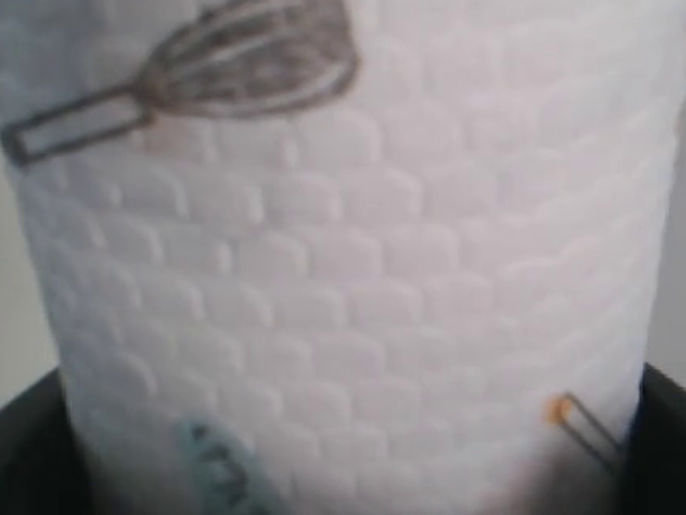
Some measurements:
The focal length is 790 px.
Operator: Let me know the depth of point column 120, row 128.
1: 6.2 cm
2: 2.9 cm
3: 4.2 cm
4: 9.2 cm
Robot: 1
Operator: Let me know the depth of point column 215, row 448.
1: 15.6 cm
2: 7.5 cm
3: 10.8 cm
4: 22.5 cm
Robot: 2
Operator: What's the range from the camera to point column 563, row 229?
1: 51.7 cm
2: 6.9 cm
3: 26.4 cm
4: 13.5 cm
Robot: 2
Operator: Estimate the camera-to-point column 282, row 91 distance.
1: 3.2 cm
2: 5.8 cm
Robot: 2
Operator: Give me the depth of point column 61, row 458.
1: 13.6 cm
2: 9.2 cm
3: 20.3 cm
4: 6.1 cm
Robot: 2
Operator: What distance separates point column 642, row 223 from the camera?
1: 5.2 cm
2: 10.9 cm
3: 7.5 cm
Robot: 3
